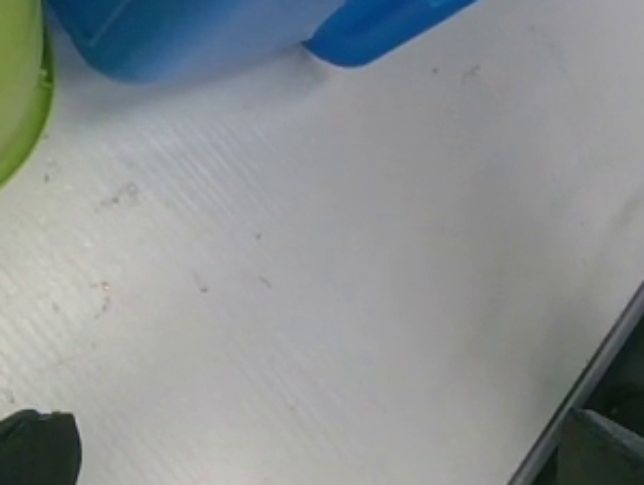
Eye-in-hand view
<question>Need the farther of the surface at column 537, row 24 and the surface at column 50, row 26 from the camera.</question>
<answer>the surface at column 537, row 24</answer>
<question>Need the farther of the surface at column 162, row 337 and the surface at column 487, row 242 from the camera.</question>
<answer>the surface at column 487, row 242</answer>
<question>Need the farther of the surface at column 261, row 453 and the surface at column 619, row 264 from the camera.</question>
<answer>the surface at column 619, row 264</answer>
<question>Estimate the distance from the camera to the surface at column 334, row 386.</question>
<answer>~38.6 cm</answer>
